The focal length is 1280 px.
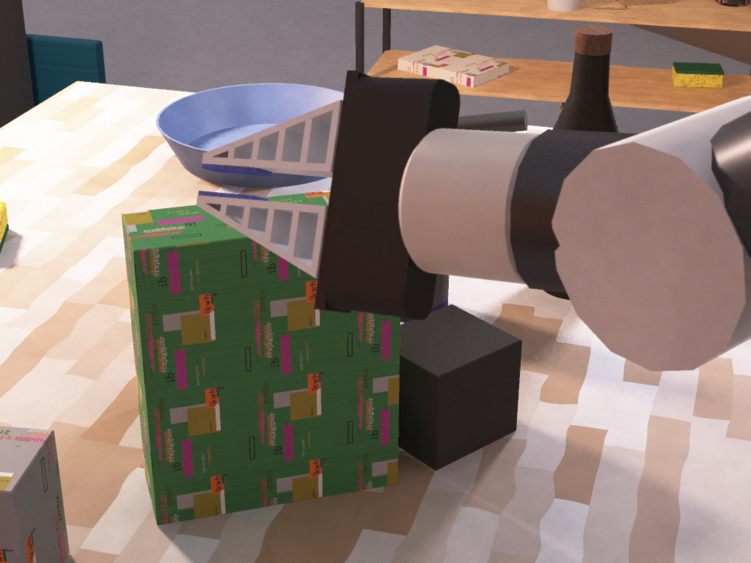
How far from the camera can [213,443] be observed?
807mm

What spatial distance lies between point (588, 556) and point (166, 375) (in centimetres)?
28.5

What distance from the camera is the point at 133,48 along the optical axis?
455.9 centimetres

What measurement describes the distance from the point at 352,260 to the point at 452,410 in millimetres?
348

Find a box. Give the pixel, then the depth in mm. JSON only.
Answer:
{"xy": [455, 385], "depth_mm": 859}

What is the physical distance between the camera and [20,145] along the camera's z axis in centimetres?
144.4

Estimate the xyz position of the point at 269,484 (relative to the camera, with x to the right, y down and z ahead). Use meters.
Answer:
(-0.069, 0.132, 0.833)

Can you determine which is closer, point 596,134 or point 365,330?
point 596,134

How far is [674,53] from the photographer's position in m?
4.531

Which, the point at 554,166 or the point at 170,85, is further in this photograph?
the point at 170,85

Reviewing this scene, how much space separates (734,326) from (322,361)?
41.2 cm

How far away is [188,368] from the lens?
2.552ft

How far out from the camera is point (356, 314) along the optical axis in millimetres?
796

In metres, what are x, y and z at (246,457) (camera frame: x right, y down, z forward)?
(-0.083, 0.113, 0.818)

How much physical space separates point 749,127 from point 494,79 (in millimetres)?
2230

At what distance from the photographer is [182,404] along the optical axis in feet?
2.584

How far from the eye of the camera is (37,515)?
0.738 m

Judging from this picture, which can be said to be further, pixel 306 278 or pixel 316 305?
pixel 306 278
